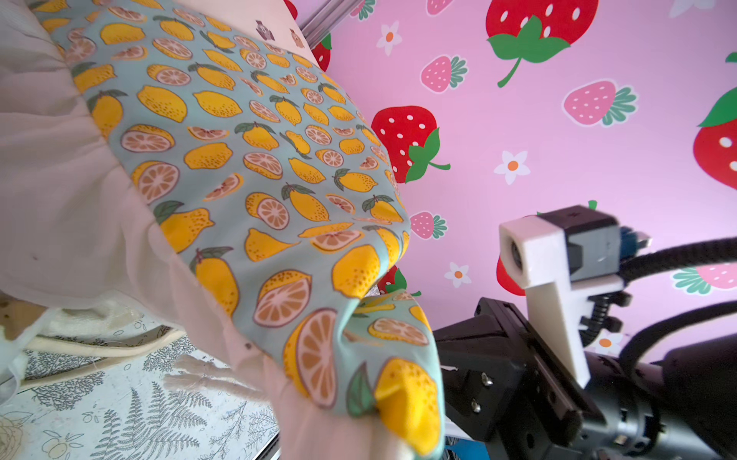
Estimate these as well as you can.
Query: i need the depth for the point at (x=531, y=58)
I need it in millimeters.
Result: Roughly 473 mm.
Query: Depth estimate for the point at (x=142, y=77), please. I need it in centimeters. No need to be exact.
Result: 18 cm, roughly.
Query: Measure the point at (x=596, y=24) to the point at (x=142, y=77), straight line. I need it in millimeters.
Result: Somewhere around 633 mm.
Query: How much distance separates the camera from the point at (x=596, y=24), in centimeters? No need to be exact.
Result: The camera is 42 cm from the point at (x=596, y=24).
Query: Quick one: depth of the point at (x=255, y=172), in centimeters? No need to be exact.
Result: Roughly 16 cm from the viewpoint.
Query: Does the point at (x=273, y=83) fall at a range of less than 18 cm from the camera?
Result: no
